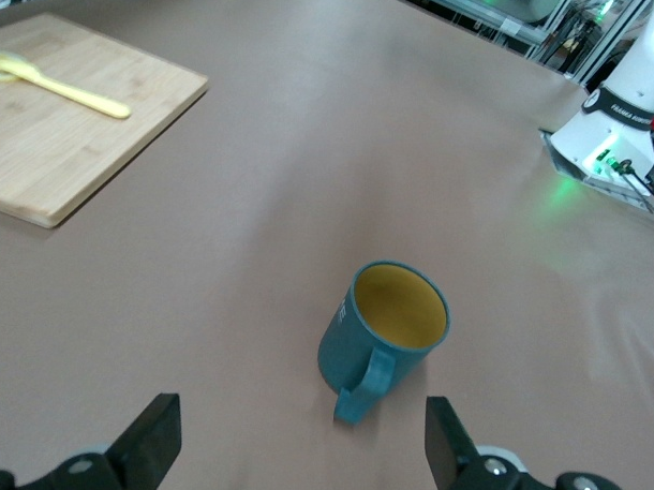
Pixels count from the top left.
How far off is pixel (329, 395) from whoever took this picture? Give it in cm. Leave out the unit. 33.5
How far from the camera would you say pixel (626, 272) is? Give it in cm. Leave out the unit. 62.0
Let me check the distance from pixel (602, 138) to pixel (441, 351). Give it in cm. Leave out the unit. 64.0
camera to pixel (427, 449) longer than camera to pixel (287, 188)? No
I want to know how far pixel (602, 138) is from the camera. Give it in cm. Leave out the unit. 78.2
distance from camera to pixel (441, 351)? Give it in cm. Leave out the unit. 40.1
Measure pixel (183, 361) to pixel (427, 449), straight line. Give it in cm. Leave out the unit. 22.6
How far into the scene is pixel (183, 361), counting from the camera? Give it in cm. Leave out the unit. 31.8
